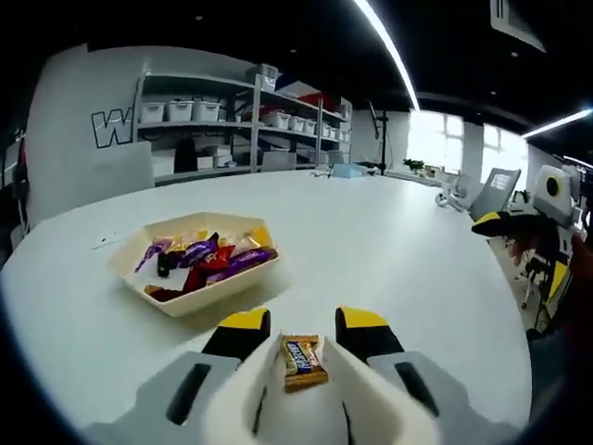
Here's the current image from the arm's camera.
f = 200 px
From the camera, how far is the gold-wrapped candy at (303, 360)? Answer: 98 mm
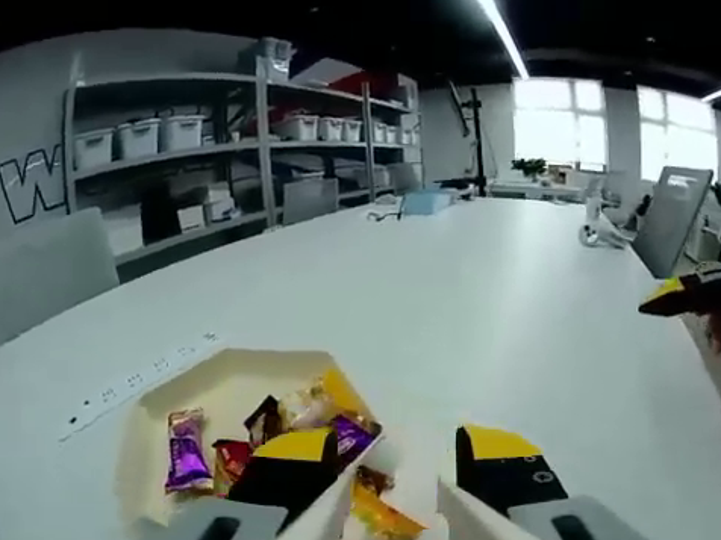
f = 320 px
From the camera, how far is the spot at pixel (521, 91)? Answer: 4410 mm
